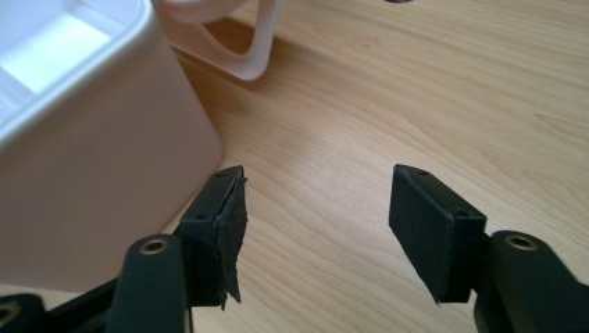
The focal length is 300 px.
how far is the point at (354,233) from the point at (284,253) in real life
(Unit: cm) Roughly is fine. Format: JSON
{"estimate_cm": 5}
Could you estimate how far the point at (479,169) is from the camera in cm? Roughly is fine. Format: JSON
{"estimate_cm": 22}
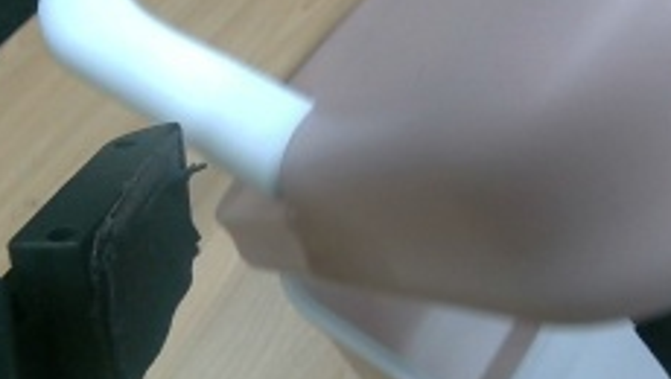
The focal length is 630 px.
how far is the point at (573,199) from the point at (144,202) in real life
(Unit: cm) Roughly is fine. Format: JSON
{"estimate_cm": 6}
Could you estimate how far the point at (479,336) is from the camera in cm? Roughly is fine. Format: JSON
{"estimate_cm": 19}
